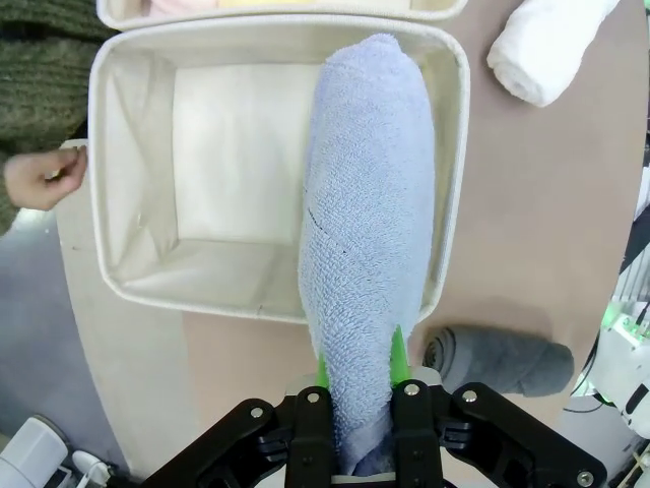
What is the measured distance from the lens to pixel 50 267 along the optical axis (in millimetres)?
1477

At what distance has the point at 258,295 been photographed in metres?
0.305

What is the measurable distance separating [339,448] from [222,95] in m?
0.354

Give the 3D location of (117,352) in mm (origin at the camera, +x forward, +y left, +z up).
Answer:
(1583, 1018, -519)

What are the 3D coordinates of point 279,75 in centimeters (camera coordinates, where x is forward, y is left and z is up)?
(34.6, 4.4, 17.4)

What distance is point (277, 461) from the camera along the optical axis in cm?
10.1

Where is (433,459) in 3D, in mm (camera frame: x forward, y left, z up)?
(76, -27, -51)

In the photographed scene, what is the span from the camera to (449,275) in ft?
1.353

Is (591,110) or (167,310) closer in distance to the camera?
(591,110)

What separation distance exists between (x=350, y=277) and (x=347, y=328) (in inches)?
0.71

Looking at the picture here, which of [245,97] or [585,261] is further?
[585,261]

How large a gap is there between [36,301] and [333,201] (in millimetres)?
2142

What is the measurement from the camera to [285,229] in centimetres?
40.0

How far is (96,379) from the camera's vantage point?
167.5cm

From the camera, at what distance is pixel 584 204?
37.3cm

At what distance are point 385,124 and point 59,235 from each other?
70.13 inches

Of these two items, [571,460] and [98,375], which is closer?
[571,460]

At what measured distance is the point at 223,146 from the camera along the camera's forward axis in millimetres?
372

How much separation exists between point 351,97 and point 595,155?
0.389 metres

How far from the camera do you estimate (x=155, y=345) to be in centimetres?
153.4

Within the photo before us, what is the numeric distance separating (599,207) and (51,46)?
2.145ft

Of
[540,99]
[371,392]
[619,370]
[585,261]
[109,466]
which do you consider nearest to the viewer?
[371,392]

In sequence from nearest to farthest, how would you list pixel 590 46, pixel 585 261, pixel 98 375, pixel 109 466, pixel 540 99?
pixel 540 99, pixel 590 46, pixel 585 261, pixel 98 375, pixel 109 466
